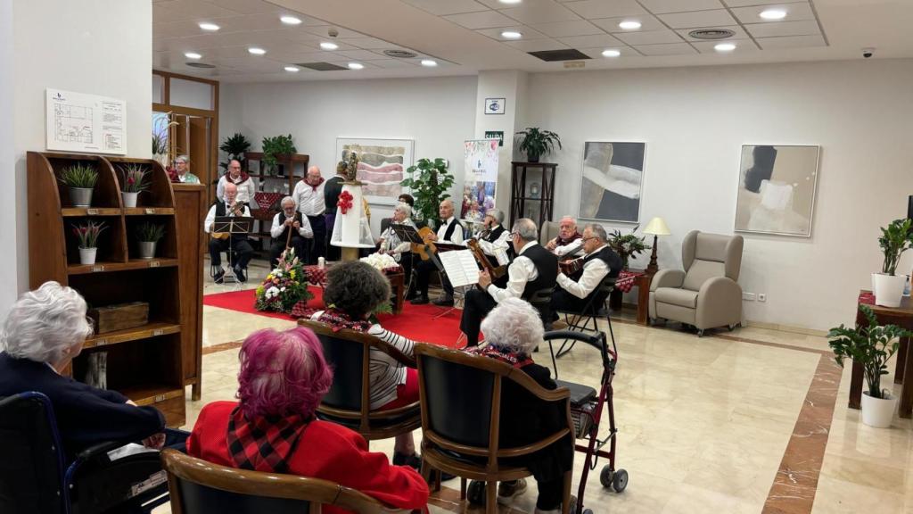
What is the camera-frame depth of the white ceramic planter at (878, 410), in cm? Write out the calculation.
Edges: (886, 391), (886, 428)
Actual size parallel to the image plane ≈ 25.3 cm
Size in the image = 428 - 391 = 37 px
Focal length ≈ 680 px
Depth = focal length * actual size / size in the image = 680 * 25.3 / 37 = 465.0 cm
